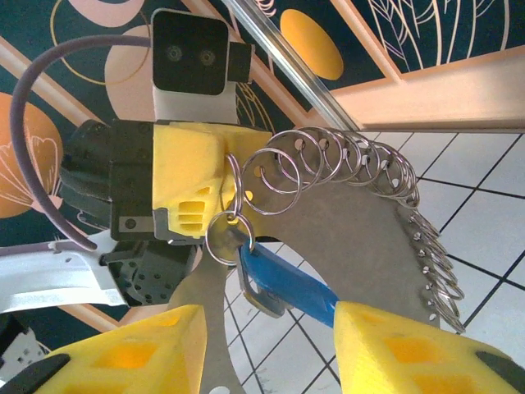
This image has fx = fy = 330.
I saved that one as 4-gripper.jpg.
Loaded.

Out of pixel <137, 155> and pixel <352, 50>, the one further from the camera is pixel <352, 50>.
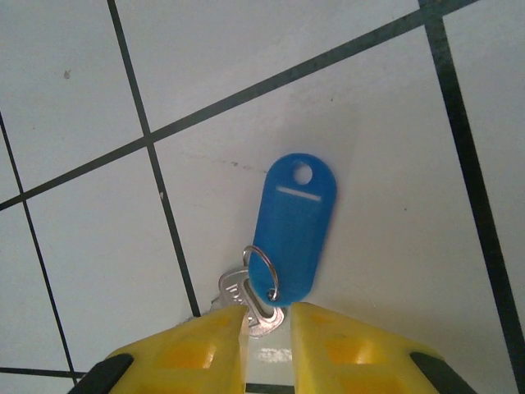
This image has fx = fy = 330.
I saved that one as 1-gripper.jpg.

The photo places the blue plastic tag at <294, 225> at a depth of 9.8 cm.
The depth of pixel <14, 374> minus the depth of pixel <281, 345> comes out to 9.8 cm.
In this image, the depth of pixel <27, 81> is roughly 15.6 cm.
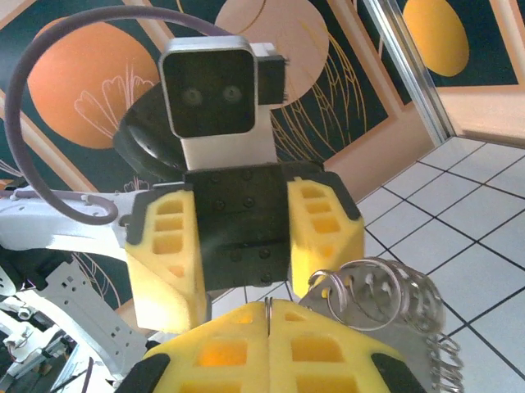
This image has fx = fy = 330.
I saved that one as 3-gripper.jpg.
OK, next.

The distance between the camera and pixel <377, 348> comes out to 6.4 cm.
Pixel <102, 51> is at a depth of 65.7 cm.
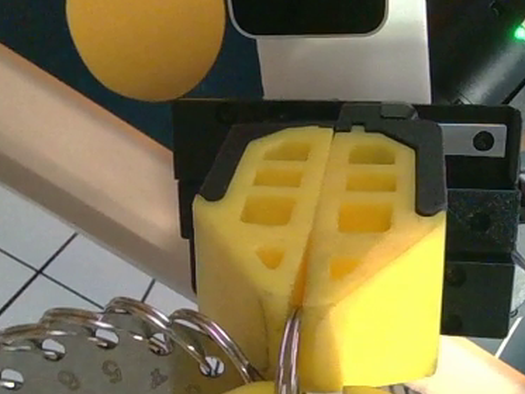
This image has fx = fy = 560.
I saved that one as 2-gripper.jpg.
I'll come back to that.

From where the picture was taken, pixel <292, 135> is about 13.7 cm away.
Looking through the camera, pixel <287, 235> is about 10.3 cm away.
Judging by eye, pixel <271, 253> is 10.1 cm from the camera.
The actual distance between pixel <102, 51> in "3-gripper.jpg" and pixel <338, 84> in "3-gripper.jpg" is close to 51.1 cm.
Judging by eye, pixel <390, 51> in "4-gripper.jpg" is 52.9 cm from the camera.
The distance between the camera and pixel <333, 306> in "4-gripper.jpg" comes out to 11.8 cm.
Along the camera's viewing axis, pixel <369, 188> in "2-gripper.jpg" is 12.0 cm out.
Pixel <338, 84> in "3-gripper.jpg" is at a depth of 74.3 cm.
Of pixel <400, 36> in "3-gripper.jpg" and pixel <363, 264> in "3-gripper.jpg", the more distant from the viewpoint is pixel <400, 36> in "3-gripper.jpg".
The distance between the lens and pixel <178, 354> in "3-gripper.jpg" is 6.4 cm.
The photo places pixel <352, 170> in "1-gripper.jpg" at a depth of 9.1 cm.
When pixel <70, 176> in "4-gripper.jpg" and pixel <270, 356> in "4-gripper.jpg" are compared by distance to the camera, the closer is pixel <70, 176> in "4-gripper.jpg".
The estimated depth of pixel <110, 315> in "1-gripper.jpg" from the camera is 15.2 cm.
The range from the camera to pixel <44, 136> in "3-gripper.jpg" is 69.2 cm.
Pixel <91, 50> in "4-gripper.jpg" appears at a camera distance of 66.5 cm.
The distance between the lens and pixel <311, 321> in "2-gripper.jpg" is 8.9 cm.
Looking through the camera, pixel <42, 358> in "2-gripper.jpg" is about 10.9 cm away.
